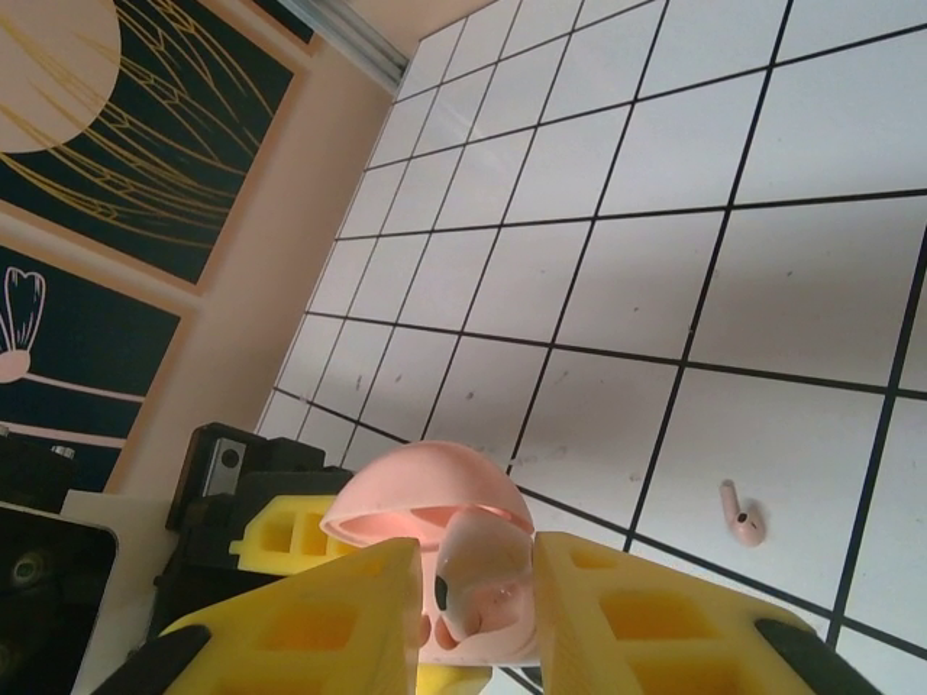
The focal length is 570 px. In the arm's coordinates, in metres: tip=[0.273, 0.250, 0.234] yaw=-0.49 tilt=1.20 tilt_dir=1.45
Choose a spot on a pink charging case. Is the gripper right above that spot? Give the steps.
Pink charging case: at (407, 493)
Where the gripper would land: (477, 564)
Offset right in the image ≈ -0.015 m
Offset up in the image ≈ 0.015 m
Image right, in the arm's axes = (cos(yaw), sin(yaw)) = (cos(-0.49), sin(-0.49)) = (0.882, -0.471)
Image up, in the arm's axes = (-sin(yaw), cos(yaw)) = (0.471, 0.882)
Move = offset right · image right + offset up · image up = -0.015 · (0.882, -0.471) + 0.015 · (0.471, 0.882) = (-0.006, 0.020) m
Goal = tip + move = (0.273, 0.250) + (-0.006, 0.020) = (0.267, 0.270) m
Distance to move = √((-0.006)² + 0.020²) = 0.021 m
Lined up (within 0.02 m)? 0.021 ≥ 0.02, so no
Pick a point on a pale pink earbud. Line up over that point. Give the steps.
Pale pink earbud: at (745, 521)
Where the gripper would land: (477, 564)
Offset right in the image ≈ -0.022 m, ignoring height (the point only appears right of the landing spot because of the viewpoint)
Offset up in the image ≈ 0.058 m
Image right, in the arm's axes = (cos(yaw), sin(yaw)) = (cos(-0.49), sin(-0.49)) = (0.882, -0.471)
Image up, in the arm's axes = (-sin(yaw), cos(yaw)) = (0.471, 0.882)
Move = offset right · image right + offset up · image up = -0.022 · (0.882, -0.471) + 0.058 · (0.471, 0.882) = (0.008, 0.062) m
Goal = tip + move = (0.273, 0.250) + (0.008, 0.062) = (0.281, 0.312) m
Distance to move = √(0.008² + 0.062²) = 0.063 m
Lined up already (within 0.02 m)? 0.063 ≥ 0.02, so no
